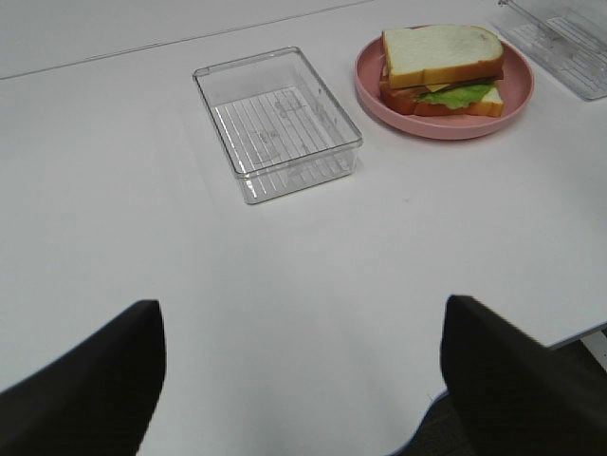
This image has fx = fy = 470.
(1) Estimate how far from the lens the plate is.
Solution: 0.560 m.
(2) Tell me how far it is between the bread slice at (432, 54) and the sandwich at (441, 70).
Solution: 0.026 m.
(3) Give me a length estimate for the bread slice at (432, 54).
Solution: 0.132 m.
